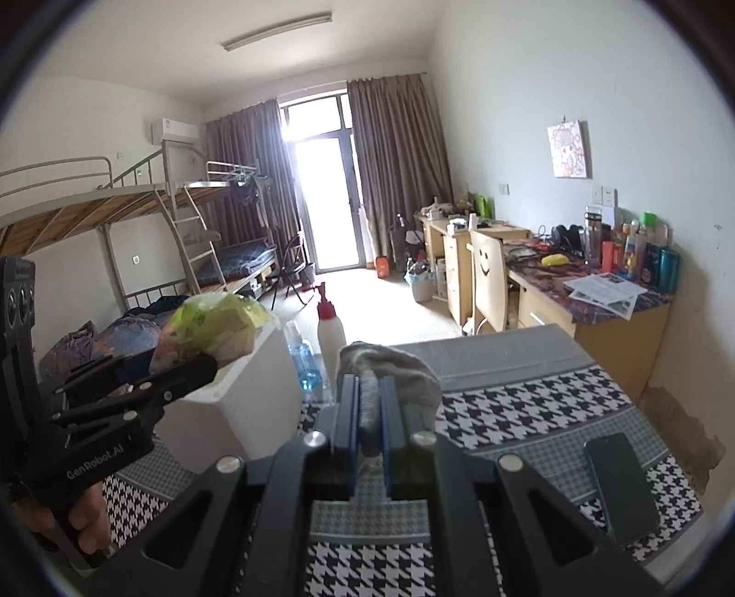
[request] What's the camera's distance to the surface at (424,192)? [centimetres]
[reply] 341.9
[request] Estimate depth: the surface at (495,351). [centimetres]
[reply] 49.6
[request] Can you tell me which is farther away, the surface at (165,226) or the surface at (335,441)?
[reply] surface at (165,226)
[request] what depth is the surface at (462,164) at
[centimetres]
[reply] 271.1
[request] Give me the depth of the surface at (438,350). [centimetres]
[reply] 53.2
[request] Check whether the distance from the camera to the surface at (145,372) exceeds 30 cm.
[reply] No
[request] Distance, the surface at (495,351) to the surface at (424,192)? [centimetres]
[reply] 339.6
[request] how far the surface at (462,164) from the surface at (335,441)
[centimetres]
[reply] 330.3
